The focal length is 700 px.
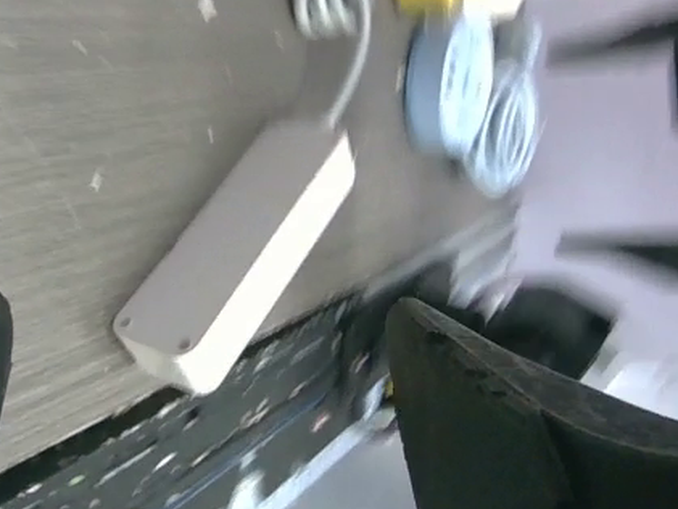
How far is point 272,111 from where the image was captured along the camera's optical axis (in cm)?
39.2

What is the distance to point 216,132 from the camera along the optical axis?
35.1cm

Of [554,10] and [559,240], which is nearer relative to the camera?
[554,10]

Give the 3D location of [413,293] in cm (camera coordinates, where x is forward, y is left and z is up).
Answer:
(62.0, -6.0, -3.3)

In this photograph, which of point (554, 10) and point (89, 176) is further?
point (554, 10)

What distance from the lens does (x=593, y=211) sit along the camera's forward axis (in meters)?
0.82

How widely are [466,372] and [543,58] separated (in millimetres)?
748

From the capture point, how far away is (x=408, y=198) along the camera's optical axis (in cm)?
58.0

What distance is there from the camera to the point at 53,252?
274 millimetres

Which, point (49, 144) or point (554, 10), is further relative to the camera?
point (554, 10)

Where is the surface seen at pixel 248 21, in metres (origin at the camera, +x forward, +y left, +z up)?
(0.356, 0.047, 0.122)

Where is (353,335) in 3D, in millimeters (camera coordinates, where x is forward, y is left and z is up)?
(528, -8, -59)

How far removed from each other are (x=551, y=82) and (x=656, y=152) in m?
0.12

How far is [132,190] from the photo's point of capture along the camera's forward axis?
30.7 cm

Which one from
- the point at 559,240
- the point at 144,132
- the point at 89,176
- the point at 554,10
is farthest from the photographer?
the point at 559,240

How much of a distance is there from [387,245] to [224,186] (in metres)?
0.22

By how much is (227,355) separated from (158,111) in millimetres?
117

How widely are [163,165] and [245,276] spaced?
0.07 meters

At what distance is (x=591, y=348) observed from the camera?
0.51 metres

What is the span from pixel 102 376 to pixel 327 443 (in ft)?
0.82

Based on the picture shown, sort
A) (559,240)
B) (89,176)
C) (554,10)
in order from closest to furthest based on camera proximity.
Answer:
(89,176)
(554,10)
(559,240)

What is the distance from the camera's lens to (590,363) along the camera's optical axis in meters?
0.50

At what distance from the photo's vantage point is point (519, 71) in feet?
2.21
